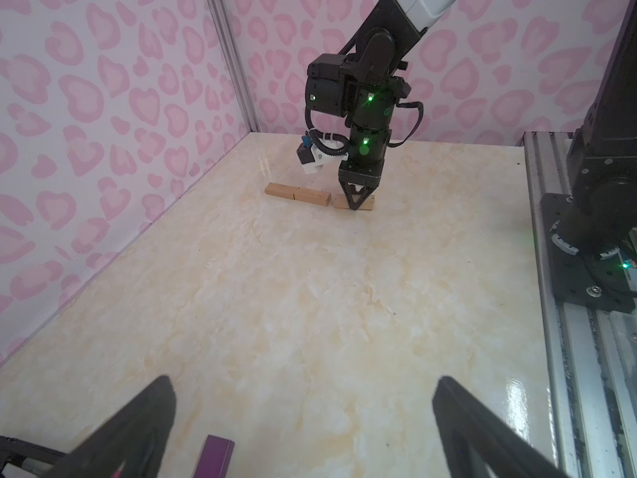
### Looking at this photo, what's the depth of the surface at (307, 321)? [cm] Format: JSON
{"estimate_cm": 38.1}

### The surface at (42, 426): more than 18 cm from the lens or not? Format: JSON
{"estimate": true}

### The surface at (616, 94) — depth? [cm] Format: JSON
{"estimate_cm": 27.6}

